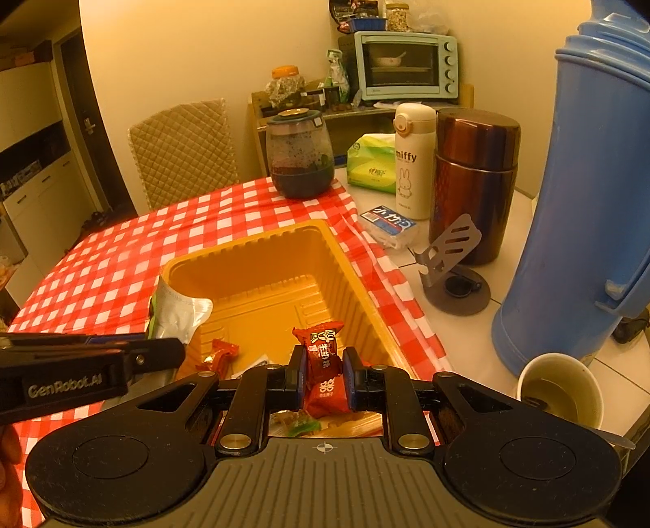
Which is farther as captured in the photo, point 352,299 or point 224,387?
point 352,299

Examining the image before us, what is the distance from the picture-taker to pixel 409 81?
1.009 meters

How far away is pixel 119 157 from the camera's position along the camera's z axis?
3.826ft

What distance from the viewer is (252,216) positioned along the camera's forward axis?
54.1 cm

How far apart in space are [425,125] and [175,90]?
1.239 metres

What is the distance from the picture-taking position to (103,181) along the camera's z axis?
250.1 cm

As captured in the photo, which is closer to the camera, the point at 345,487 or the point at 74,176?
the point at 345,487

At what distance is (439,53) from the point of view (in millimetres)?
909

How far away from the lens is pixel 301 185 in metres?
0.542

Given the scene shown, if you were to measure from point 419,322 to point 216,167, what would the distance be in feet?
3.629

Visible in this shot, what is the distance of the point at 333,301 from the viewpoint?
1.100 ft

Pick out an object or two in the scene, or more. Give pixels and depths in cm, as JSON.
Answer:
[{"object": "red wrapped candy", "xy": [323, 353], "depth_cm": 13.9}, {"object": "orange plastic tray", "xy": [260, 252], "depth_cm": 37.5}]

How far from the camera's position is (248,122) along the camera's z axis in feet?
4.051

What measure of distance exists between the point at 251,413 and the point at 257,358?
0.843ft

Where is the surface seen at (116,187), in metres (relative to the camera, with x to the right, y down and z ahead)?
(-2.226, -1.003, 2.594)

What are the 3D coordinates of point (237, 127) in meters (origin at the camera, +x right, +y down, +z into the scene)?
(-0.404, -0.710, 1.238)

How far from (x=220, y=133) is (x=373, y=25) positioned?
73.8cm

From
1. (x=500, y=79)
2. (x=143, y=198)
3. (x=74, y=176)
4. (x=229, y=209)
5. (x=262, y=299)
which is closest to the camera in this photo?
(x=262, y=299)
